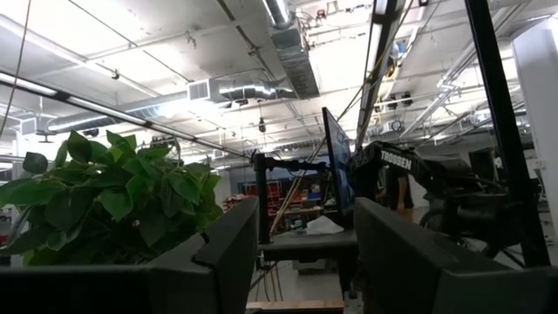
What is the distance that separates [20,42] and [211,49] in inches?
72.79

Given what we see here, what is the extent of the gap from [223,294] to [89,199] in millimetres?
241

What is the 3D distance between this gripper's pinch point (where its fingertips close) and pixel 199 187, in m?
0.222

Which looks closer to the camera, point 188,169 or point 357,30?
point 188,169

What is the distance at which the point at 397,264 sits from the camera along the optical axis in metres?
0.074

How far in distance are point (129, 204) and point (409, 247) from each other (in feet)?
0.817

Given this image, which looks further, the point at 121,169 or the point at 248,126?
the point at 248,126

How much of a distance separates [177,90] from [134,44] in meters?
1.066

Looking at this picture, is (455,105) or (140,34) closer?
(140,34)

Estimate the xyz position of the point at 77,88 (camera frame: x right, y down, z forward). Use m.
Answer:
(-2.695, -0.942, 3.684)

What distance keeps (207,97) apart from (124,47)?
106.3 centimetres

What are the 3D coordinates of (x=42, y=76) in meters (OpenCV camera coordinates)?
(-2.868, -1.002, 3.346)

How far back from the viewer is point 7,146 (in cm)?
390.9

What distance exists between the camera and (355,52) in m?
3.561

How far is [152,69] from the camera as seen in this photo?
3.562m

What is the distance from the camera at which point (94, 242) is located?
0.252 m

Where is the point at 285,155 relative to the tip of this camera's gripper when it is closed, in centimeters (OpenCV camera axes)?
(7.2, -10.4, 557.2)

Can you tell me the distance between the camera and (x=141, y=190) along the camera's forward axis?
0.263 m

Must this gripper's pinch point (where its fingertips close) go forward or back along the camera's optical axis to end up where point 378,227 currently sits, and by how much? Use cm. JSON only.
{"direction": "back", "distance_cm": 2.6}

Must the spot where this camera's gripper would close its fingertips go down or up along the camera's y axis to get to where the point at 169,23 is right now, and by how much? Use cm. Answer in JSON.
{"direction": "up", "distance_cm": 141.1}

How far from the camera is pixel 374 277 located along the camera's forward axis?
0.087 m

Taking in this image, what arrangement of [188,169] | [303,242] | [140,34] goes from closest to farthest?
1. [188,169]
2. [303,242]
3. [140,34]

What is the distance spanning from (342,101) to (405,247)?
16.501ft

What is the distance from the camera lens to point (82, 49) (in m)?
3.046

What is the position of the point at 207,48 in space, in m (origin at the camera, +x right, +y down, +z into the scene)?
(-0.875, -1.312, 3.308)

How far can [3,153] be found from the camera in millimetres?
3882

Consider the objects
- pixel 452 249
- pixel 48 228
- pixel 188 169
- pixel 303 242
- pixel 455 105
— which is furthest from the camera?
pixel 455 105
